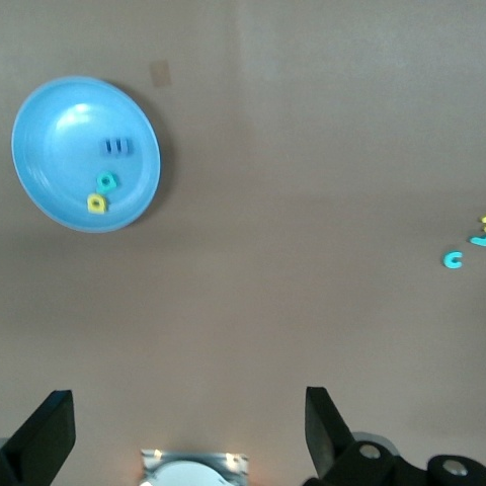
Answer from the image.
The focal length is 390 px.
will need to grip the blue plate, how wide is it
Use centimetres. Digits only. 19.4
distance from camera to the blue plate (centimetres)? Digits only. 52.3
